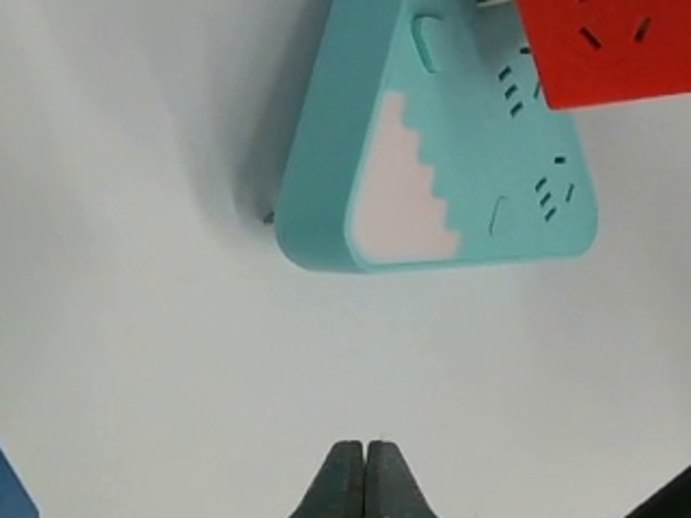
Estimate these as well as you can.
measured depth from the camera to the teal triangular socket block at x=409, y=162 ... 24.8 centimeters
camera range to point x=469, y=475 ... 35.1 centimeters
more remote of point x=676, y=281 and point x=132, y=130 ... Point x=676, y=281
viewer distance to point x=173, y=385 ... 26.4 centimeters
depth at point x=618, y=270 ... 38.1 centimeters
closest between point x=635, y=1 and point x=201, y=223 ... Point x=635, y=1
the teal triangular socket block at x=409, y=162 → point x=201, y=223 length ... 6.5 centimeters
